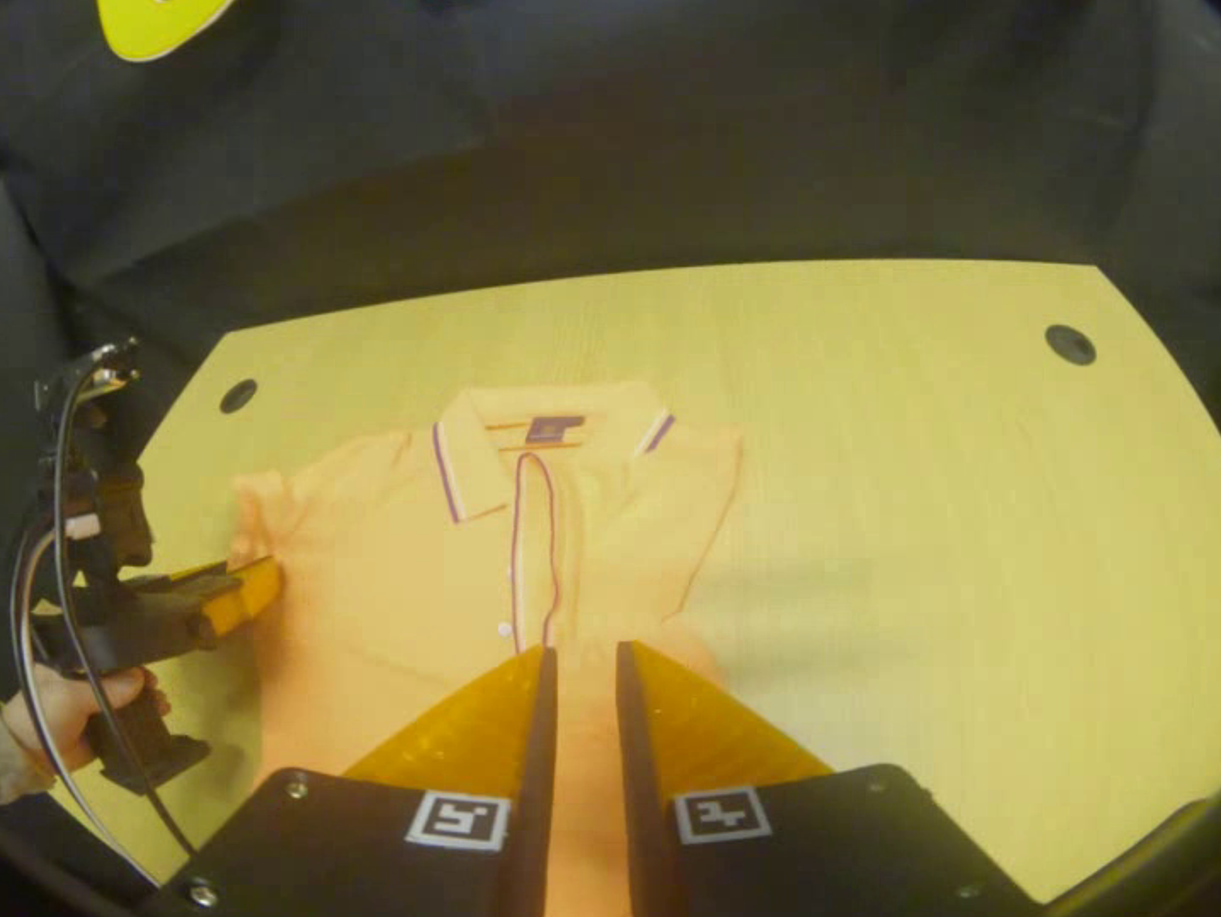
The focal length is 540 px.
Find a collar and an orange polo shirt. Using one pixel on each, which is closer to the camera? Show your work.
Collar: pixel (621, 405), depth ~ 38.7 cm
Orange polo shirt: pixel (485, 533), depth ~ 33.4 cm
Depths: 33.4 < 38.7
Answer: orange polo shirt
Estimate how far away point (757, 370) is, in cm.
39.9
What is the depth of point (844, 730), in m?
0.203
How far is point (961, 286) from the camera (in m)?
0.417
